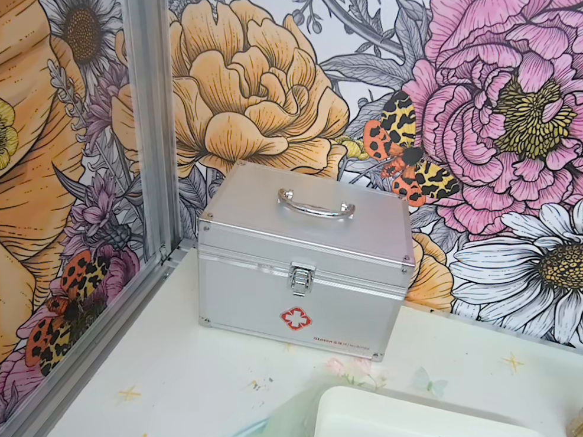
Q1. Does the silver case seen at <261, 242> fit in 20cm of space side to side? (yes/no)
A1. no

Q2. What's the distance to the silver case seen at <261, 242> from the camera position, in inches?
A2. roughly 18in

